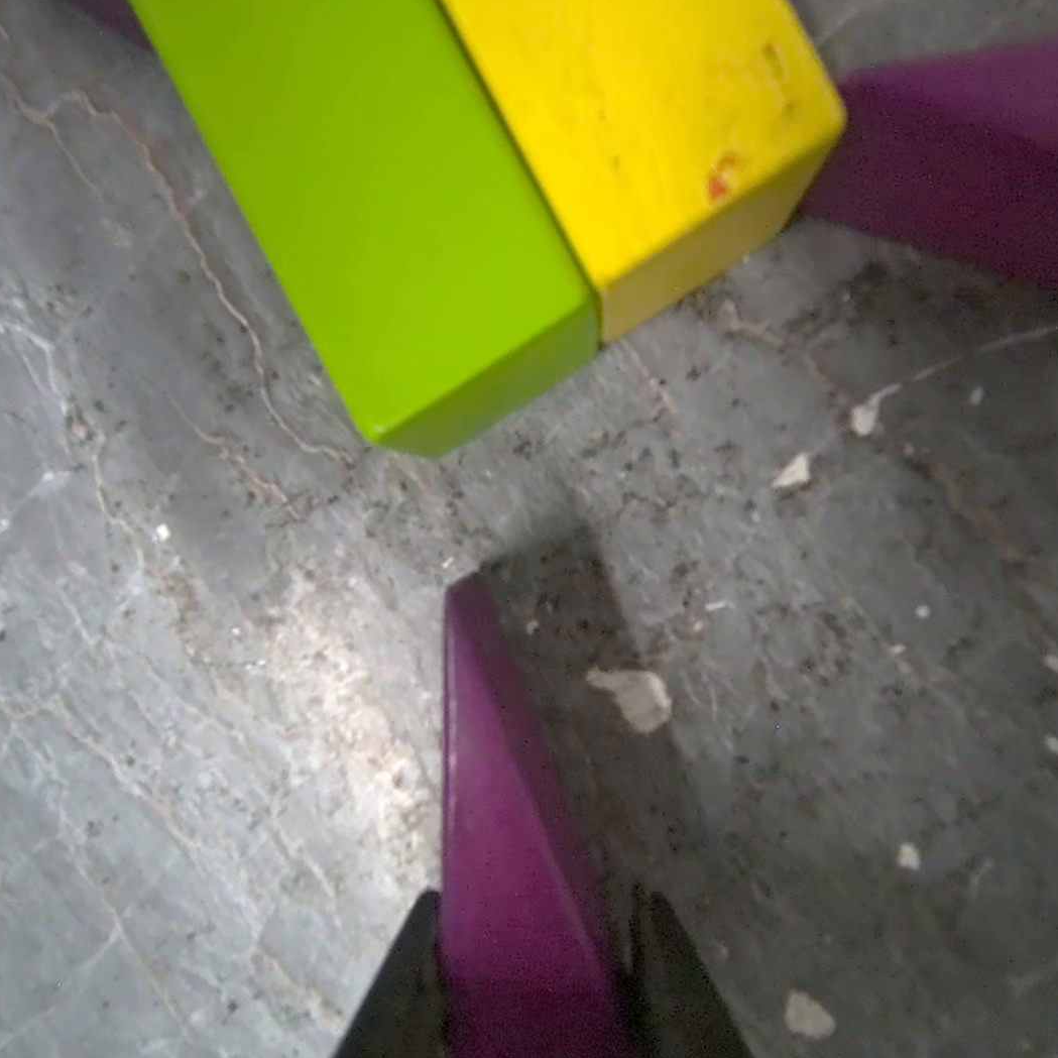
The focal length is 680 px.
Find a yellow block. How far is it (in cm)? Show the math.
Position in the image: (637, 45)
Edges: (513, 133), (786, 0)
Apparent span = sqrt((786 - 513)**2 + (133 - 0)**2) = 304 px
Real span ~ 3.0 cm
Distance = focal length * real span / apparent span = 680 * 3.0 / 304 = 6.7 cm
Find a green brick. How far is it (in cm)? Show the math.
Position in the image: (302, 33)
Edges: (243, 211), (482, 84)
Apparent span = sqrt((482 - 243)**2 + (211 - 84)**2) = 271 px
Real span ~ 2.9 cm
Distance = focal length * real span / apparent span = 680 * 2.9 / 271 = 7.3 cm
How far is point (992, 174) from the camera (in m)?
0.074
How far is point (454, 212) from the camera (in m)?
0.072
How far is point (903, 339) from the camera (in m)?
0.096
